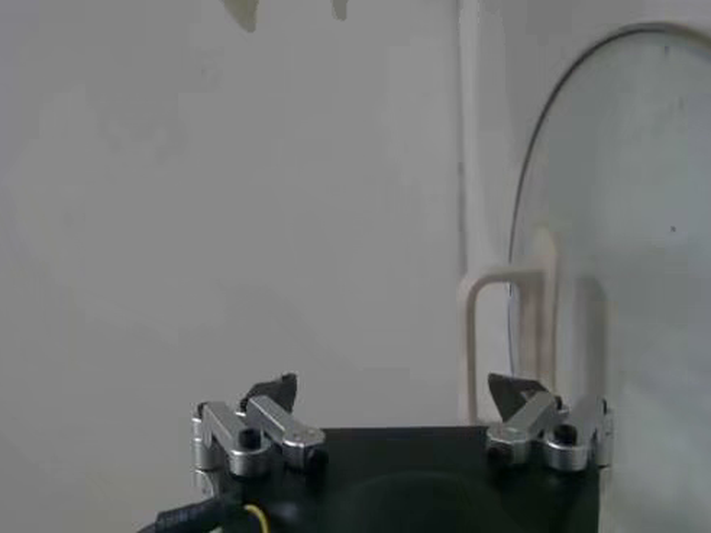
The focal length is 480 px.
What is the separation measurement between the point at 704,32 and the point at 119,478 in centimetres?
75.2

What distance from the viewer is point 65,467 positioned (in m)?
0.649

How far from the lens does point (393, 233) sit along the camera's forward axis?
0.601 m

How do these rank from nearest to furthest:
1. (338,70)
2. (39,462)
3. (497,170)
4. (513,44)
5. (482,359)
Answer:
(513,44) → (497,170) → (482,359) → (338,70) → (39,462)

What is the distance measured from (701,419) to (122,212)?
631 mm

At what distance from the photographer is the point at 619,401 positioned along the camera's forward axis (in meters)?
0.232

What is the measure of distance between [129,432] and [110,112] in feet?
1.372

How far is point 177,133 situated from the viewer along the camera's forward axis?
1.986 feet

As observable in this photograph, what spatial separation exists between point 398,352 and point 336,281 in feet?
0.398

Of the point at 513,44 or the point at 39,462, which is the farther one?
the point at 39,462

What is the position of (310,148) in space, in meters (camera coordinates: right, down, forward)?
(-0.056, -0.147, 0.598)

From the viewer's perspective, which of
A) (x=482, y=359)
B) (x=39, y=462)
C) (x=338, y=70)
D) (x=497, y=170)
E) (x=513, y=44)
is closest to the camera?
(x=513, y=44)

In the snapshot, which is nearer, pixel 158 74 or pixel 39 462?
pixel 158 74

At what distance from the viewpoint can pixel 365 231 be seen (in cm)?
60.2

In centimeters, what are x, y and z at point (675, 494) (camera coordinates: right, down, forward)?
(13.1, 9.3, 18.9)

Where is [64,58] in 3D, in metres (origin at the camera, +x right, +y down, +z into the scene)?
(-0.366, -0.261, 0.606)

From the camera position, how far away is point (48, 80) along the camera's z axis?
0.609 meters

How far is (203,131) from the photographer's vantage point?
1.979 ft

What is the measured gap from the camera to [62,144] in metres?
0.615

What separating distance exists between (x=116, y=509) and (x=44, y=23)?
0.639 m

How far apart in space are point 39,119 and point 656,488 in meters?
0.732

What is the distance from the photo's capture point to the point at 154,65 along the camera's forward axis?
0.600 meters

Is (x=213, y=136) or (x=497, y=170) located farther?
(x=213, y=136)
